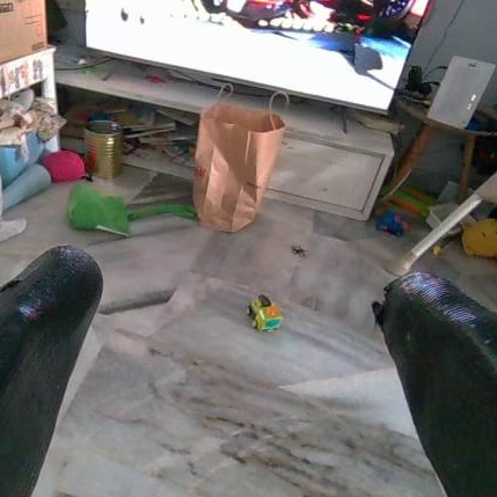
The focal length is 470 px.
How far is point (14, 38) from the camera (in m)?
1.428
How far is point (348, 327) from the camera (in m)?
1.252
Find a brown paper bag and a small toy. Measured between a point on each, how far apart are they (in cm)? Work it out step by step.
Brown paper bag: at (238, 145), depth ≈ 143.5 cm
Small toy: at (263, 312), depth ≈ 118.2 cm
Gap in the image plane ≈ 48.7 cm
Depth gap = 143.5 − 118.2 = 25.3 cm
Distance = √(gap in the image plane² + depth gap²) = √(48.7² + 25.3²) = 54.9 cm
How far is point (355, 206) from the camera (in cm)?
170.2
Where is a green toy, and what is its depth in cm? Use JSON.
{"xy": [90, 209], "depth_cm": 143.7}
